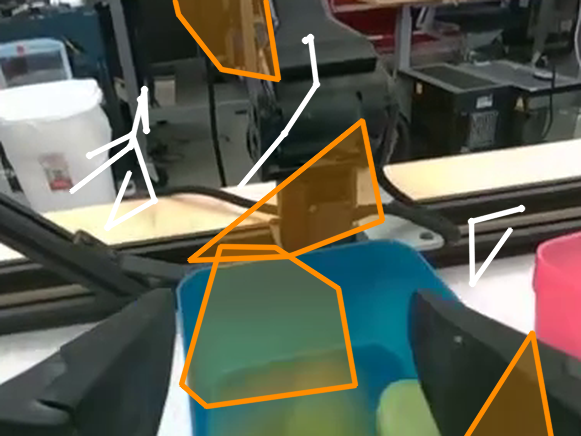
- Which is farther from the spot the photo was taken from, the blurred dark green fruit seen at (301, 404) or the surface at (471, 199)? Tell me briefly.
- The surface at (471, 199), I'd say.
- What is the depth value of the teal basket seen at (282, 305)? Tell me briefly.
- It's roughly 10.8 inches from the lens.
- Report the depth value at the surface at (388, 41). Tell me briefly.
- I'd estimate 129.0 inches.
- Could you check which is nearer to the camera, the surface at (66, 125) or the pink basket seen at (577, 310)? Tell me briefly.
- The pink basket seen at (577, 310), I think.
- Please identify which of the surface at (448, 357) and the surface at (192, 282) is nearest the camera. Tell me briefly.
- The surface at (448, 357).
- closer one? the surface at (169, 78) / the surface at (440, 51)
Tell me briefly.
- It looks like the surface at (169, 78) is nearer.
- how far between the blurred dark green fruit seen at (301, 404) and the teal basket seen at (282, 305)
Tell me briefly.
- About 2.0 inches, straight-line.
